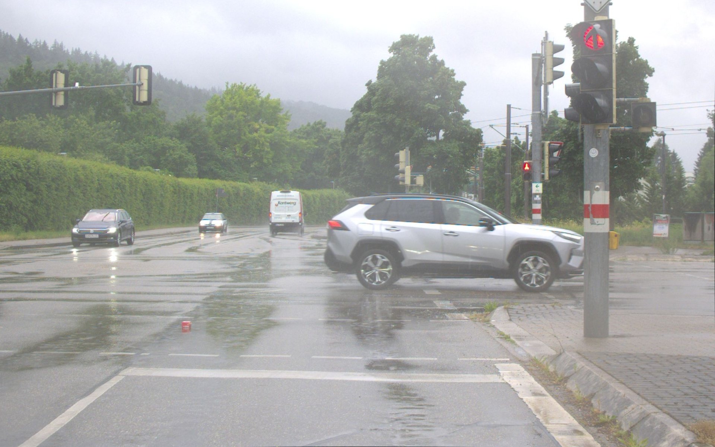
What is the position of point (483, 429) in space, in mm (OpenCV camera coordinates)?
(881, 1431, 8730)

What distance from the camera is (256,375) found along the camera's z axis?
1121cm

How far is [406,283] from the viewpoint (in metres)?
21.9

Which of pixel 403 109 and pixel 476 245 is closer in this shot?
pixel 476 245

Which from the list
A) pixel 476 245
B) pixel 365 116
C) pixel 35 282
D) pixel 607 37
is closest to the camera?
pixel 476 245

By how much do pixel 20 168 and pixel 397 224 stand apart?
128ft

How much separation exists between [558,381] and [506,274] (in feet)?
35.9

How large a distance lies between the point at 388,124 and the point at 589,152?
432 inches

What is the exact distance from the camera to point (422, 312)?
21969mm

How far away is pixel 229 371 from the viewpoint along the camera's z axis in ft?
37.6

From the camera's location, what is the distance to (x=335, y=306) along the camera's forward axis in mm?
22568

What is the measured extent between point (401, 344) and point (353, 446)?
13.9 metres

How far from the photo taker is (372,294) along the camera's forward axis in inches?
862

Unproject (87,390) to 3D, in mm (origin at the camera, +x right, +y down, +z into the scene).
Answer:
(-2189, 1390, 10439)

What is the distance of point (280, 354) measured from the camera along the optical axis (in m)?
13.0

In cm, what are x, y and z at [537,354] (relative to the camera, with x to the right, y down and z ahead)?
(184, 135, 1289)

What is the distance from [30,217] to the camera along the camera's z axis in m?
58.5

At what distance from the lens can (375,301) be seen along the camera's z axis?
22.0 metres

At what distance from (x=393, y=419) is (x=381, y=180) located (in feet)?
201

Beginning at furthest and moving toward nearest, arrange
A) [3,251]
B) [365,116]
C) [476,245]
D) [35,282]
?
[365,116]
[3,251]
[35,282]
[476,245]

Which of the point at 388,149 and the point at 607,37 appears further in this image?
the point at 388,149

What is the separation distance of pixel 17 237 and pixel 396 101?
18.7m

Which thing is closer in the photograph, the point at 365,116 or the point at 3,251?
the point at 3,251
